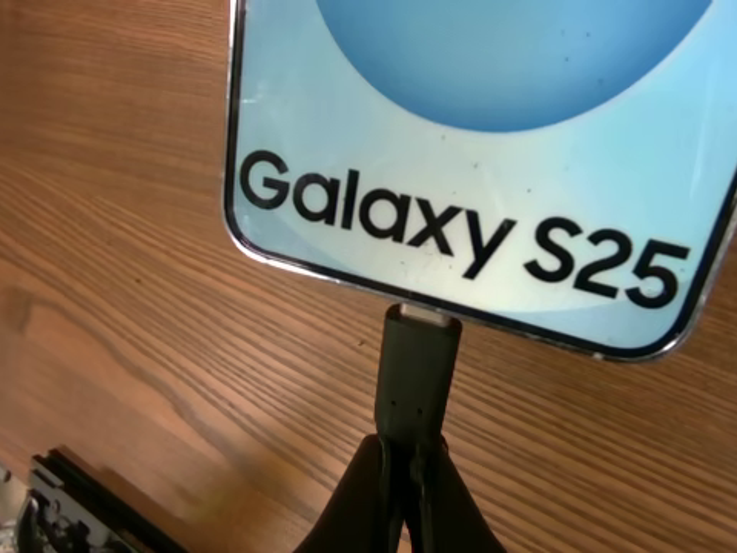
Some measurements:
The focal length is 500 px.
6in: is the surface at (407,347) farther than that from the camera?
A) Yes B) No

B) No

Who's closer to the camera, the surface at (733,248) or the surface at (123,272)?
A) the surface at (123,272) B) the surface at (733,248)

B) the surface at (733,248)

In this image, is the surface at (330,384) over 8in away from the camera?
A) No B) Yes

B) Yes

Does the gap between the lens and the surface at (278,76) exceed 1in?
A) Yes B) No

A) Yes

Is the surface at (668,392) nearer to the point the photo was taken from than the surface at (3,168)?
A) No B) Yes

B) Yes

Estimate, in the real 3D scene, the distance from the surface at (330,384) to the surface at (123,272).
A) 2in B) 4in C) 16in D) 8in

D) 8in

